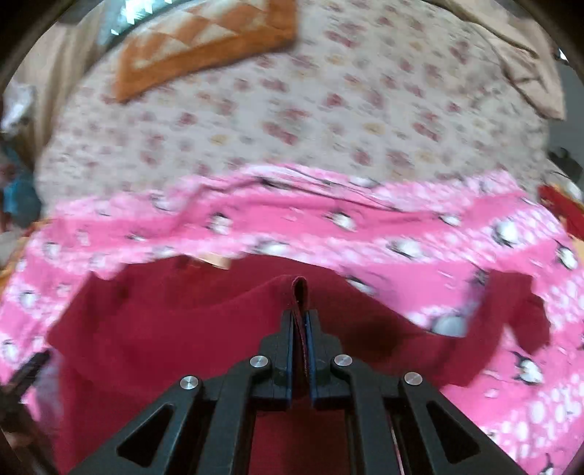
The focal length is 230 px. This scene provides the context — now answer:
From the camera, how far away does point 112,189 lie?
0.357 m

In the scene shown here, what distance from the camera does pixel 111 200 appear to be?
32.8 cm

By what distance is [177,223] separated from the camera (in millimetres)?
340

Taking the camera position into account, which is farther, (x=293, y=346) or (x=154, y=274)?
(x=154, y=274)

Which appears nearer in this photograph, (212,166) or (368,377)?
(368,377)

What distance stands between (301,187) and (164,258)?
22.7cm

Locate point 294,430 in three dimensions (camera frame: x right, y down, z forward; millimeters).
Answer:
(1, 101, 105)

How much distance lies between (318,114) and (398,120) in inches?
5.43

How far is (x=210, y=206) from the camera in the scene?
0.329 m

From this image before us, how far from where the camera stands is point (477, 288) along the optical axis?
8.04 inches

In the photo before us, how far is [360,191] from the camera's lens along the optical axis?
303 mm

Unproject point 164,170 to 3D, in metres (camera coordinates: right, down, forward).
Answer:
(-0.233, -0.161, 0.334)

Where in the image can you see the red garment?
(183, 329)

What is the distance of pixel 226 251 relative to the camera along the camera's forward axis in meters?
0.306

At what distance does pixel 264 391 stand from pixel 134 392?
0.473 feet

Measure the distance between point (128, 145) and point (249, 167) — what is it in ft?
0.980

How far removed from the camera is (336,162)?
1.044 ft

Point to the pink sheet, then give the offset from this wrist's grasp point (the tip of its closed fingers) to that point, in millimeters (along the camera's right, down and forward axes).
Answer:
(365, 227), offset (103, -83, 185)

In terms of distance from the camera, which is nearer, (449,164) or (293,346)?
(293,346)
